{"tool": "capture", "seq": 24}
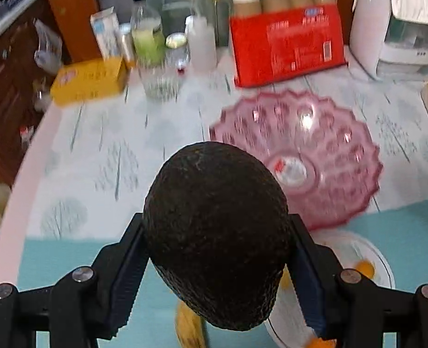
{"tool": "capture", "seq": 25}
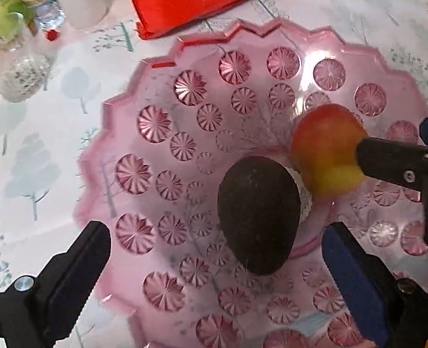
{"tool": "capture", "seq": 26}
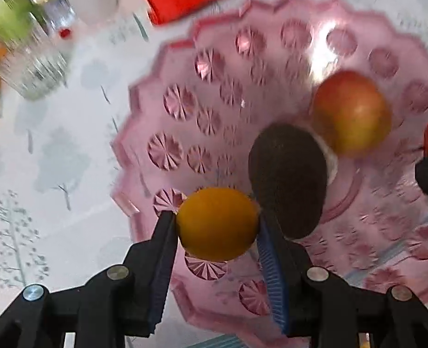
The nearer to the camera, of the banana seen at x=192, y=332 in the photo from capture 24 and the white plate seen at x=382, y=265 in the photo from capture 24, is the banana.
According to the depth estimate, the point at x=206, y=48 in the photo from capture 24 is 60.3cm from the camera.
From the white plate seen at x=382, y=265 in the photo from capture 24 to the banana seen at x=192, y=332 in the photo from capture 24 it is 29.1cm.
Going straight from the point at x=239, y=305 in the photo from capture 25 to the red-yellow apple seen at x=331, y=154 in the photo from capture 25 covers 11.8cm.
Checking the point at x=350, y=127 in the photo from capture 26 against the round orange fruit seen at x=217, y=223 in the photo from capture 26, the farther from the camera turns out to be the point at x=350, y=127 in the photo from capture 26.
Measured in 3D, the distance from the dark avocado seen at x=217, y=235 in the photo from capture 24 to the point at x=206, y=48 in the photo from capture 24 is 59.9cm.
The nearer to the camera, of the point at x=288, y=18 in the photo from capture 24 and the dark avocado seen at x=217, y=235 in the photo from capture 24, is the dark avocado seen at x=217, y=235 in the photo from capture 24.
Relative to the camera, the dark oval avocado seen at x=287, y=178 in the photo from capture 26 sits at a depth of 18.0cm.
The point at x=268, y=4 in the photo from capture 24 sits 50.1cm from the camera.
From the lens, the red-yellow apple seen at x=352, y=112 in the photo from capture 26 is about 17.9cm away.
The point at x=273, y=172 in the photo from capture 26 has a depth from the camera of 18.3cm.
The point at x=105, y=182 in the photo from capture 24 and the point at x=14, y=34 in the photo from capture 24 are 146.4cm apart.
